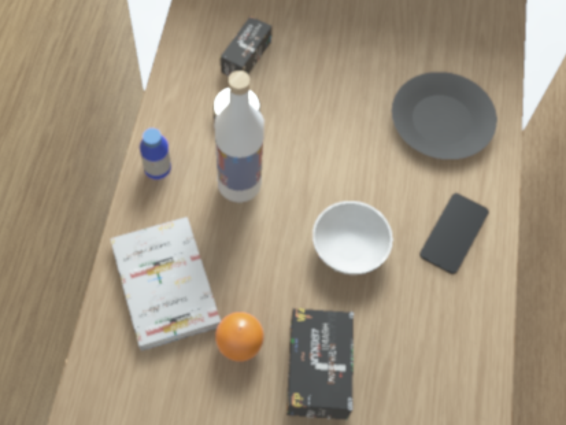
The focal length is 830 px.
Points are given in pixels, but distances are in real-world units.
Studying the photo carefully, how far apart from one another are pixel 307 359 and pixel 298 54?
24.21 inches

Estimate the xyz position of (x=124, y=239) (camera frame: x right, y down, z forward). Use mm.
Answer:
(-261, 44, 1351)

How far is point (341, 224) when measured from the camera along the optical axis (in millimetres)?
1398

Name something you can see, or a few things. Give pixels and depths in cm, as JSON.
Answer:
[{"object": "phone", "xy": [454, 233], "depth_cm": 140.2}, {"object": "box", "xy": [321, 363], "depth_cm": 123.1}, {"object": "book", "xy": [165, 284], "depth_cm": 131.8}, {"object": "bottle", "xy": [239, 143], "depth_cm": 125.2}]

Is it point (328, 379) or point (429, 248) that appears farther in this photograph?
point (429, 248)

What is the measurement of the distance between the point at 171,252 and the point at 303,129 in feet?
1.113

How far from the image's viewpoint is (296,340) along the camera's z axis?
4.085 ft

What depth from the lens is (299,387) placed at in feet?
3.981

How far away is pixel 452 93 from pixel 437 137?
3.91 inches

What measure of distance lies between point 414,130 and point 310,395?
0.535 m

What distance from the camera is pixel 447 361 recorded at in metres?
1.310

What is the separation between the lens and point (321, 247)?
4.494ft

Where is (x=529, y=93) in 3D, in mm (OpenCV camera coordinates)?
(707, -341, 2432)

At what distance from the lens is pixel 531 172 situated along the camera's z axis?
6.702 feet

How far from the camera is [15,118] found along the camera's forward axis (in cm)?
137.4

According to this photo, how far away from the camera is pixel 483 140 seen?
4.844ft
